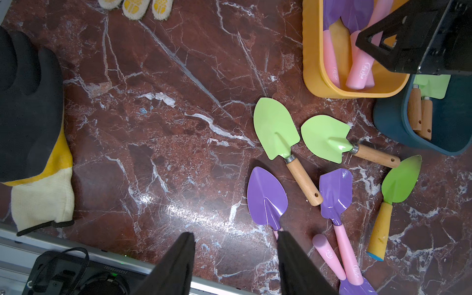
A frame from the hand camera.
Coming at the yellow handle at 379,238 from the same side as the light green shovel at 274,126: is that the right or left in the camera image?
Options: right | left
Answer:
left
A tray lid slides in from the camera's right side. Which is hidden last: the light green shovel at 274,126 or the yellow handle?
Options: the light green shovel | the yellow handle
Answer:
the light green shovel
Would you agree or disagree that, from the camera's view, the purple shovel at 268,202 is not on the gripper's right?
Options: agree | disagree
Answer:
disagree
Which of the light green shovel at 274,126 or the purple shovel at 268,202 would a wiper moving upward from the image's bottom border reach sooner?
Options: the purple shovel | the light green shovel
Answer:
the purple shovel
